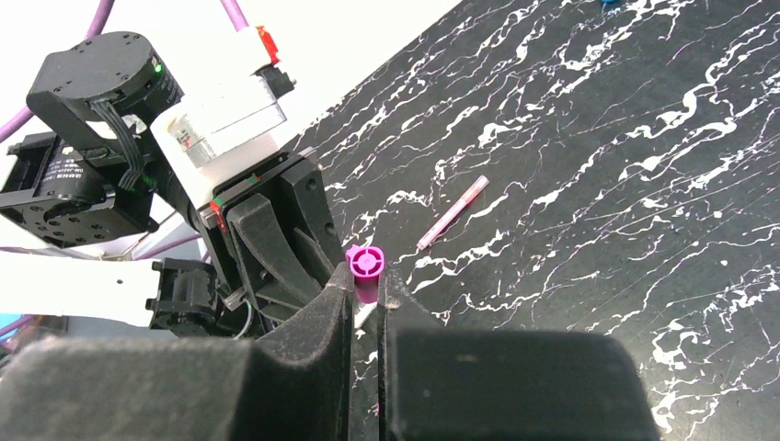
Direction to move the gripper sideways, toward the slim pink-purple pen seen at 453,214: right.
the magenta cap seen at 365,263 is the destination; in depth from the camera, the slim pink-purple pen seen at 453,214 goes closer
